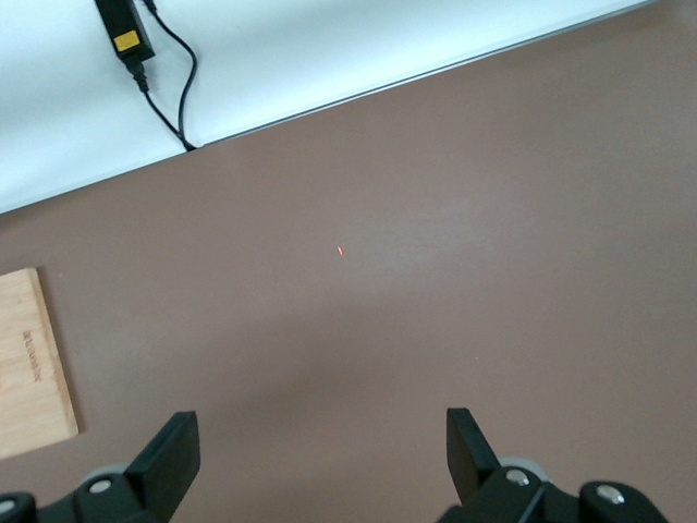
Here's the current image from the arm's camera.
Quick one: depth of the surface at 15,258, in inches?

23.3

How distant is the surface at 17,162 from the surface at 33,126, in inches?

2.2

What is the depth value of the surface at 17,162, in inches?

23.6

